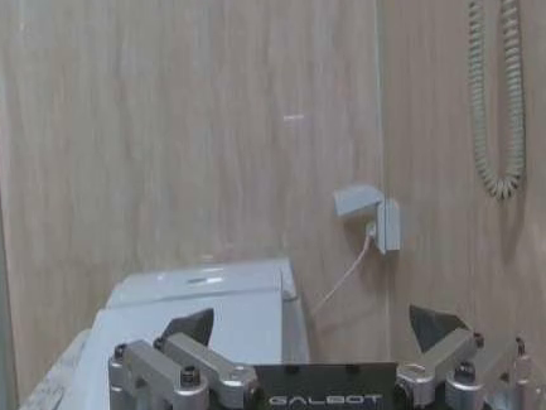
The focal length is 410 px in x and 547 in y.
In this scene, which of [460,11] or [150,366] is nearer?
[150,366]

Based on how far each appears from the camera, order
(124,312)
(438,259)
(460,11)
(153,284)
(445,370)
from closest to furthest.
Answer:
1. (445,370)
2. (460,11)
3. (438,259)
4. (124,312)
5. (153,284)

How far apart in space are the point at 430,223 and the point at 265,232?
19.47 inches

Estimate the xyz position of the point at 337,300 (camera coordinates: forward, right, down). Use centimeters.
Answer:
(112.8, 18.0, 19.9)

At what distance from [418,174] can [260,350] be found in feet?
1.334

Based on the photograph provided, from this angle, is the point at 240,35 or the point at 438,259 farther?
the point at 240,35

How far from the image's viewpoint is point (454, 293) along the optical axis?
26.07 inches

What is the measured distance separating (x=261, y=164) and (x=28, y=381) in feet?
2.525

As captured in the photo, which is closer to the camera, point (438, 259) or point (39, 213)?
point (438, 259)

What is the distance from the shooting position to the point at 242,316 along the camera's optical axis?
78.8 cm

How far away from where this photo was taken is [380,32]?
1051 millimetres

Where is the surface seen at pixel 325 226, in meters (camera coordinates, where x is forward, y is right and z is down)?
(1.132, 0.148, 0.045)

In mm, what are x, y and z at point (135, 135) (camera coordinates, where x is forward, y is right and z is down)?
(1125, -371, -141)

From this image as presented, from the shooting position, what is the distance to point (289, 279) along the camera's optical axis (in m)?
0.953

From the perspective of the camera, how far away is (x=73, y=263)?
1139 millimetres

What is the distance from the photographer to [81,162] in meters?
1.132

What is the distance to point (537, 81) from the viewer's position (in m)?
0.416

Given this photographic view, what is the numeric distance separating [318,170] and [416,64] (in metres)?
0.396

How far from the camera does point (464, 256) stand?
61.7cm

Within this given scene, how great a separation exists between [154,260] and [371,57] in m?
0.726

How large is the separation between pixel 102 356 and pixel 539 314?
2.293 feet

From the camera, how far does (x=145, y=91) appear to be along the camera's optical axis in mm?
1116

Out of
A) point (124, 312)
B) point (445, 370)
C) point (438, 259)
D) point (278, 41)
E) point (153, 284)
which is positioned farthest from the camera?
point (278, 41)
